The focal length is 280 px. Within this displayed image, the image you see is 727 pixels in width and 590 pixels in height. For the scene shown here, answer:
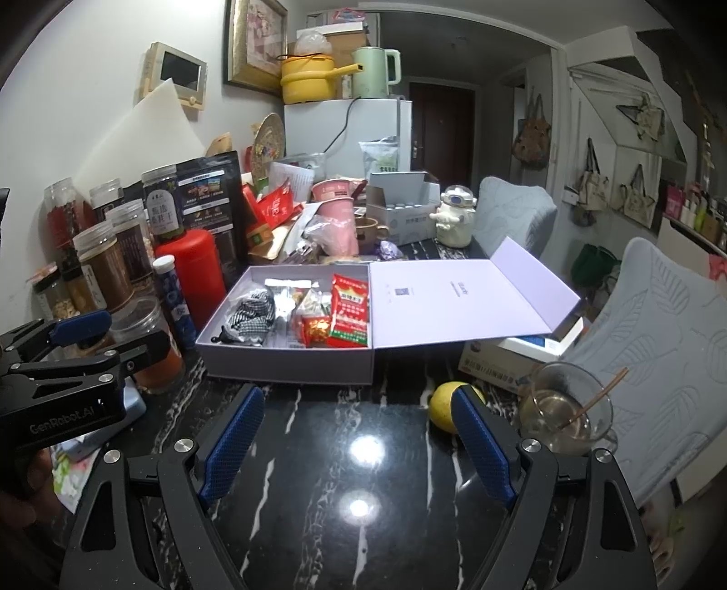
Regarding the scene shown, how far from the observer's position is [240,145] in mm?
788

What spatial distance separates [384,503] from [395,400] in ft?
0.419

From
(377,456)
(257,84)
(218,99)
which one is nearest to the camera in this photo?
(377,456)

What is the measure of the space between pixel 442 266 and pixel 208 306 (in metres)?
0.389

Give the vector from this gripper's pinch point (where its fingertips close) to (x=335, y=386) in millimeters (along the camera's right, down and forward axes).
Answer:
(-28, 58, 203)

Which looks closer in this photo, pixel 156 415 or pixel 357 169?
pixel 156 415

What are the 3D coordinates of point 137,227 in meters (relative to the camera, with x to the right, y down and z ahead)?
(-0.284, -0.107, 0.267)

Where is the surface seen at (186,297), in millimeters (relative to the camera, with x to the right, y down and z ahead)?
(-260, -18, 368)

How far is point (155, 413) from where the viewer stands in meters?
0.273

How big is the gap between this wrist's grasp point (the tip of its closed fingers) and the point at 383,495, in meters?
0.162

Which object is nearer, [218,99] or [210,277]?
[210,277]

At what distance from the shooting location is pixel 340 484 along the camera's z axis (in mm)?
226

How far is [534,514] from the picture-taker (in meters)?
0.046

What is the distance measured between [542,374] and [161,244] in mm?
503

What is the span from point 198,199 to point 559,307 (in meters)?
0.580

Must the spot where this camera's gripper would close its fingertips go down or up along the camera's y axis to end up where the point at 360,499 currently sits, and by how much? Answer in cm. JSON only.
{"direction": "down", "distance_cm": 13.6}

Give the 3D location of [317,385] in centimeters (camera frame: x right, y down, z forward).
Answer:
(-4.9, 9.3, 33.3)

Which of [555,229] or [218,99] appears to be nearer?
[218,99]

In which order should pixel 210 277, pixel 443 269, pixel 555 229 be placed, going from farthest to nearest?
pixel 555 229, pixel 443 269, pixel 210 277

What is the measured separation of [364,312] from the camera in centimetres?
40.5

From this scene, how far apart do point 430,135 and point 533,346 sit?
152.57 inches

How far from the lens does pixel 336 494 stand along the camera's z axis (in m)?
0.217

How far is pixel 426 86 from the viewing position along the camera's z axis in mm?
2783

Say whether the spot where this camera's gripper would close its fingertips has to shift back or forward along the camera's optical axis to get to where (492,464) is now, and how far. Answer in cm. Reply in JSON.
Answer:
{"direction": "back", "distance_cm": 5.5}

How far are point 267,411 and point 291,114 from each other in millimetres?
1111

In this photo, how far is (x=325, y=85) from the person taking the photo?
0.823 metres

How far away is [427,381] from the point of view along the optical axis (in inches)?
13.21
